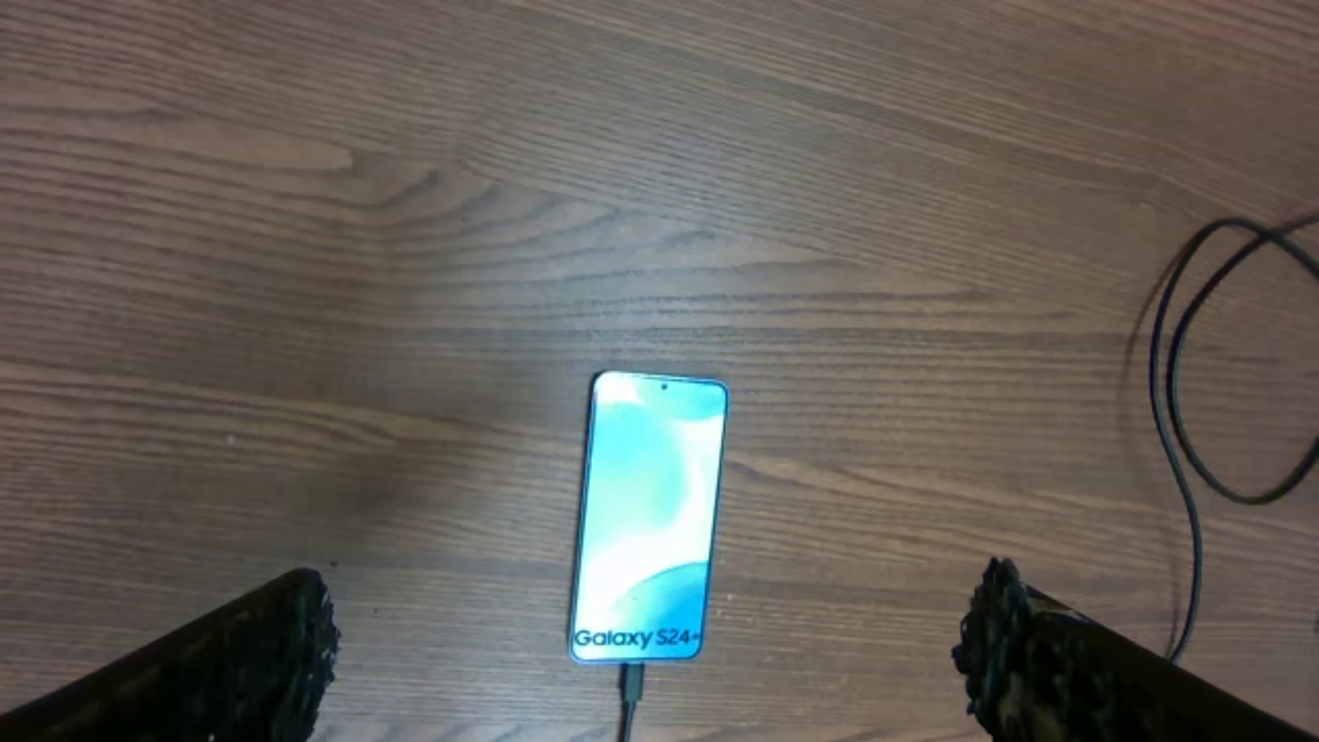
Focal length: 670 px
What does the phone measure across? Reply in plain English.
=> The real width of the phone is roughly 73 mm.
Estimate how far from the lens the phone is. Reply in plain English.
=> The camera depth at the phone is 360 mm.
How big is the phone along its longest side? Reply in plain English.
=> A ruler laid along the phone would read about 156 mm.
